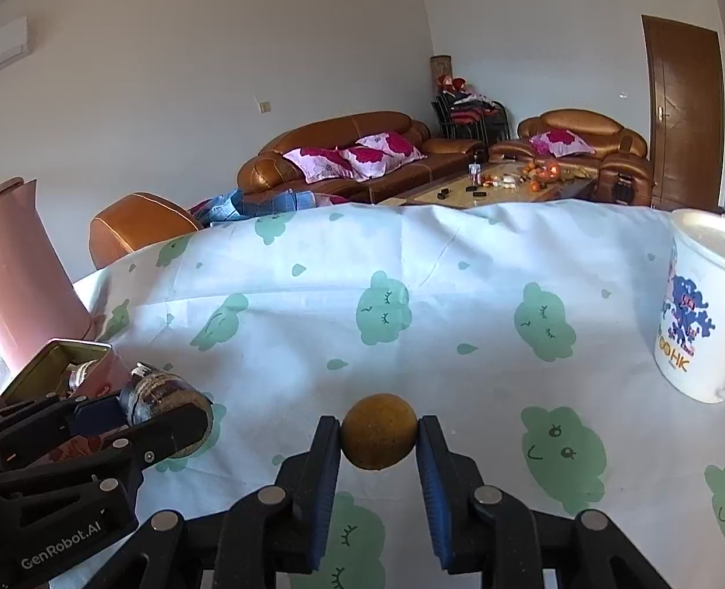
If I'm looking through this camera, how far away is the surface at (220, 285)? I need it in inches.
Approximately 12.9 in.

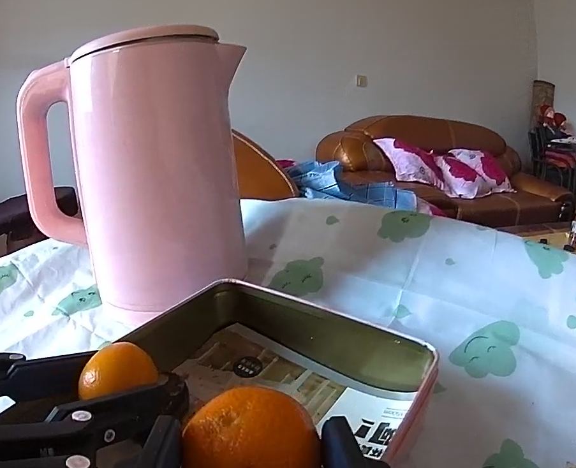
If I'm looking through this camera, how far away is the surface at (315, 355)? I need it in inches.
Approximately 9.3 in.

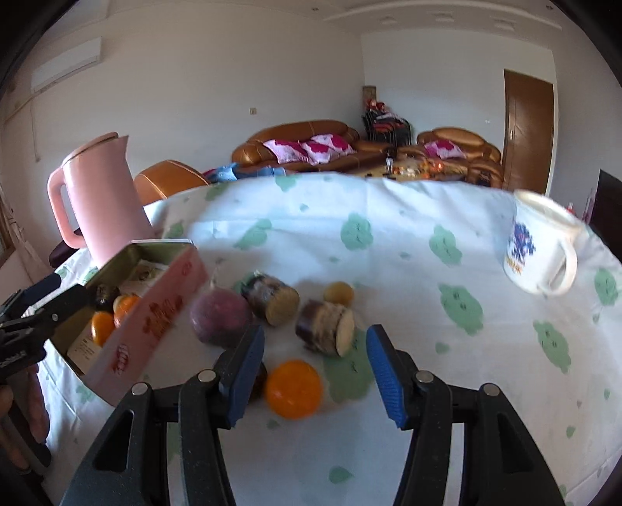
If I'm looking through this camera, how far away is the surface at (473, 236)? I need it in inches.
Approximately 10.7 in.

